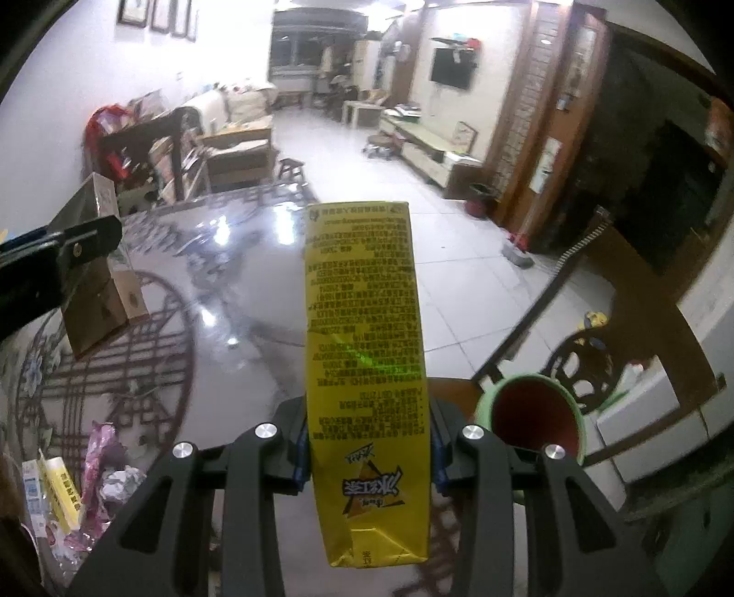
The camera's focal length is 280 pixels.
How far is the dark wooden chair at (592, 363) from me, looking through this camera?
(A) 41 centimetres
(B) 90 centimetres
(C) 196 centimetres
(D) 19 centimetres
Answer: A
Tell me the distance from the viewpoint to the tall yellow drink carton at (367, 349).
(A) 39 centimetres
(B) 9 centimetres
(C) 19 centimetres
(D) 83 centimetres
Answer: B
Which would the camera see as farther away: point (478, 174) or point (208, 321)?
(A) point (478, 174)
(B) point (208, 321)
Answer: A
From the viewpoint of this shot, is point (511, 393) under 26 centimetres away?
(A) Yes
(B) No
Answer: B
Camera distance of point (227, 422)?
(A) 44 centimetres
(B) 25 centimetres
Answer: B
